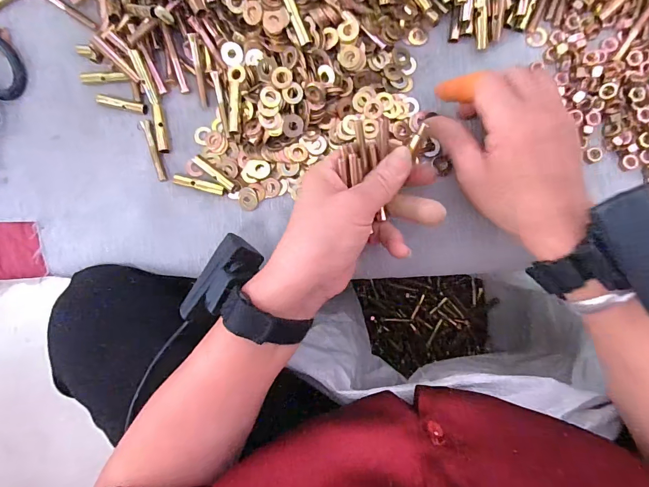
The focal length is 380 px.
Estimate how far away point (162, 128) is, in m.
0.32
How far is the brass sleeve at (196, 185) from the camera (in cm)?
32.5
